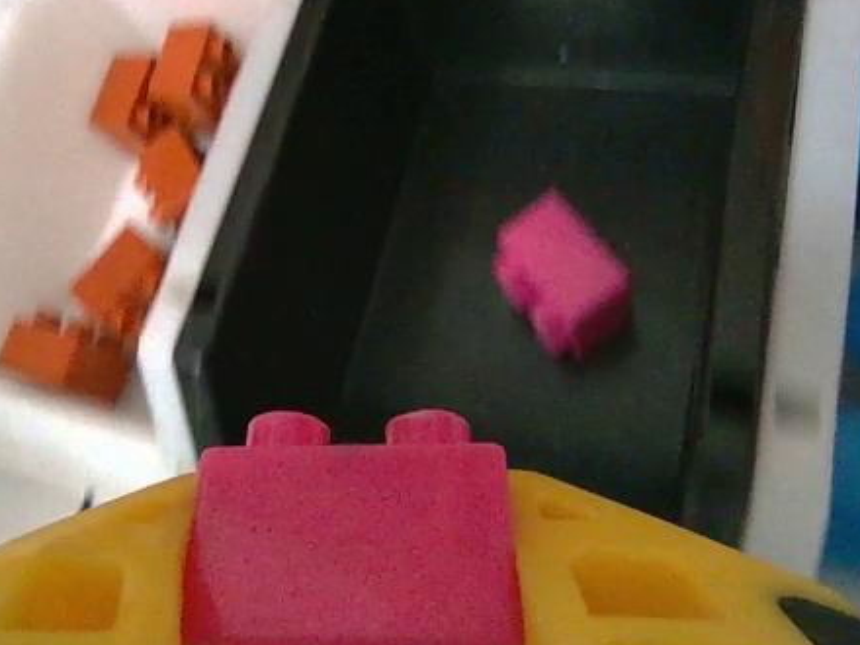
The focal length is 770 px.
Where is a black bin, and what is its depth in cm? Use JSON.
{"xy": [393, 110], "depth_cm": 25.0}
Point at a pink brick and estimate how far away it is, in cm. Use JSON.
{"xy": [354, 559], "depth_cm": 7.2}
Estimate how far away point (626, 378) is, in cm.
21.2
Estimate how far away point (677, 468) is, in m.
0.20
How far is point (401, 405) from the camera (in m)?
0.23
